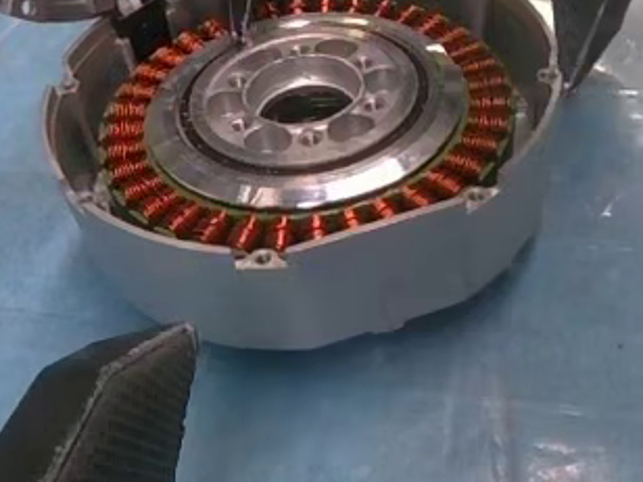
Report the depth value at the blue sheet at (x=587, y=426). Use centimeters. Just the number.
12.7

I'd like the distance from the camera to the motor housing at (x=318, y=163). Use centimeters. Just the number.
13.9

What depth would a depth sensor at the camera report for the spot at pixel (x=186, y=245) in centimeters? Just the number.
12.2

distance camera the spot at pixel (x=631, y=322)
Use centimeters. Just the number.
13.9

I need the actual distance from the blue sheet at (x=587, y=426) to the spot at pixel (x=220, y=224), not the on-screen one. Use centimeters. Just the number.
6.7

